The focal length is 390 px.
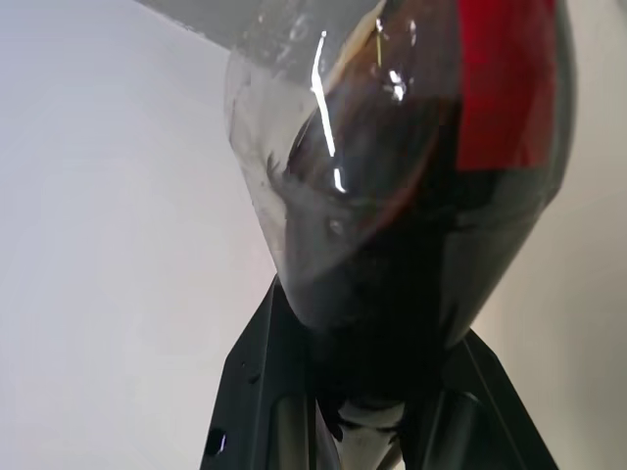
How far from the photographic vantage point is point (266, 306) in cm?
7.5

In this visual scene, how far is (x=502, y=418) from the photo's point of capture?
0.199ft

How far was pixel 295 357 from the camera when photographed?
0.211ft

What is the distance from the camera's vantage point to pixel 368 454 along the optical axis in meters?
0.080

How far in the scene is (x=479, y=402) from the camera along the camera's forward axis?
0.204 feet

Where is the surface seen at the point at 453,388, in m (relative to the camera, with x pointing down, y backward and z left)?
(0.025, -0.064, -0.023)

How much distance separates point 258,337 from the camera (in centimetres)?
6.9

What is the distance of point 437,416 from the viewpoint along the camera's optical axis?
65 millimetres

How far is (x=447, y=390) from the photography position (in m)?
0.064

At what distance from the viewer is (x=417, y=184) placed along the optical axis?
0.235 feet
